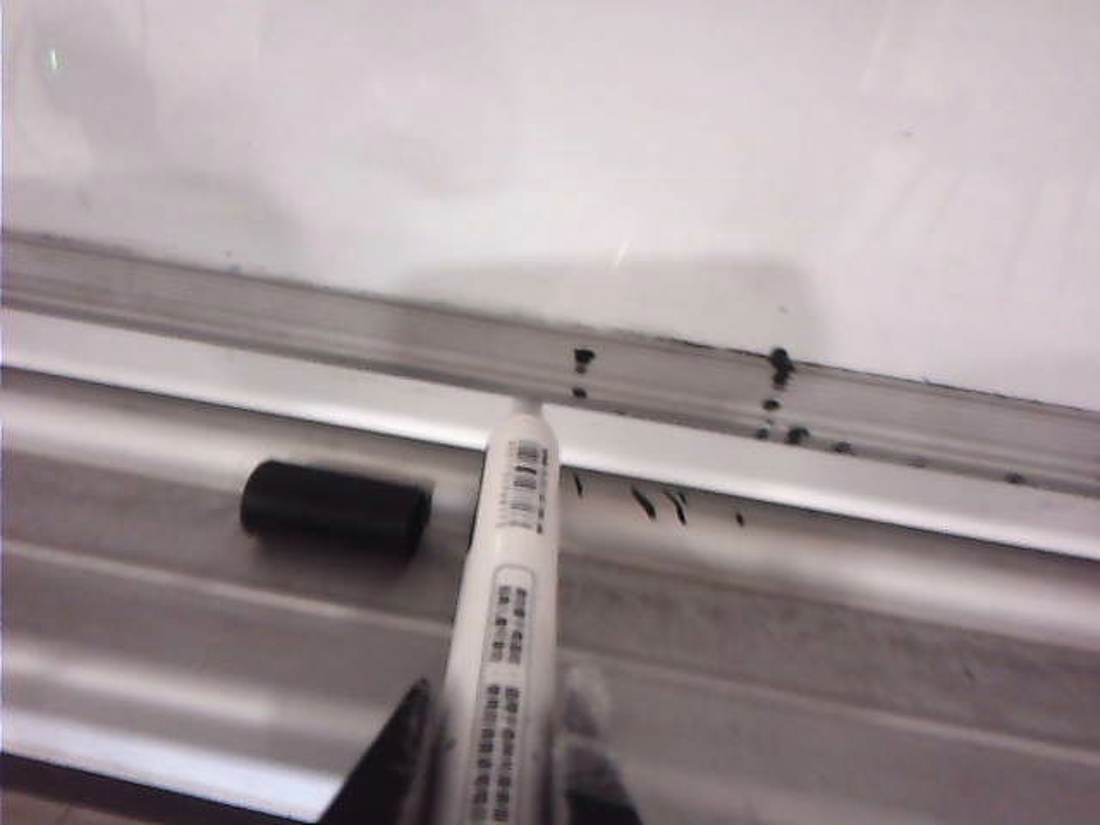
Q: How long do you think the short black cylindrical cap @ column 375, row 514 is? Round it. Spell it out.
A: Three centimetres
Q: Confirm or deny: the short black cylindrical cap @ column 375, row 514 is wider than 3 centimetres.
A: No
